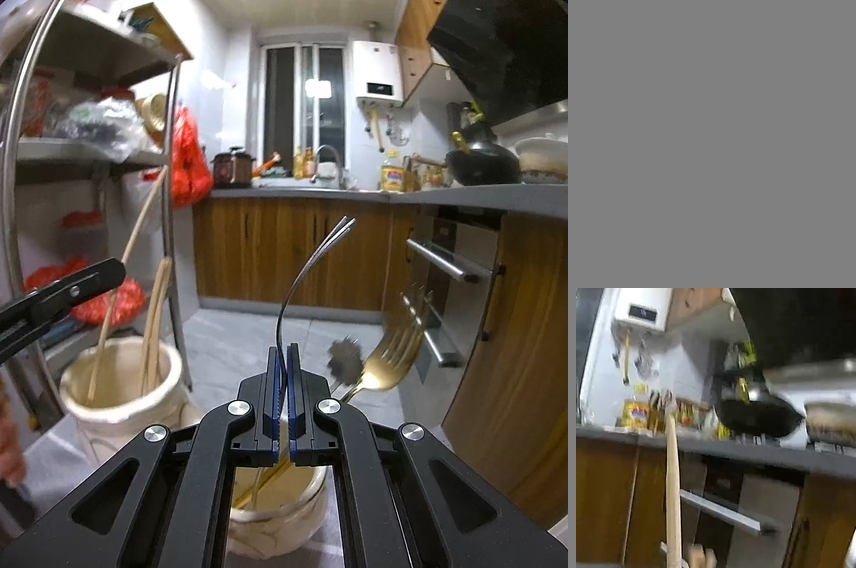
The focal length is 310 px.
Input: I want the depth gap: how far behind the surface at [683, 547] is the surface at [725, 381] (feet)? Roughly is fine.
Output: 3 feet.
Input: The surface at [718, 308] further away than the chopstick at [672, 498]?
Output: Yes.
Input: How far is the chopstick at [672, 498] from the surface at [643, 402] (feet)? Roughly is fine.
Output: 6 feet.
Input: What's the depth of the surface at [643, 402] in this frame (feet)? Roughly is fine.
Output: 6 feet.
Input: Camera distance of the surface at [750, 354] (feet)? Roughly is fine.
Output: 5 feet.
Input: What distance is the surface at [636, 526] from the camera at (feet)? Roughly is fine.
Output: 5 feet.
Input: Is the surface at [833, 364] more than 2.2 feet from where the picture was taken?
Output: Yes.
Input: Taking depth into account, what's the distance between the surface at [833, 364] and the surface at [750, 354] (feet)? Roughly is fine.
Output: 2 feet.
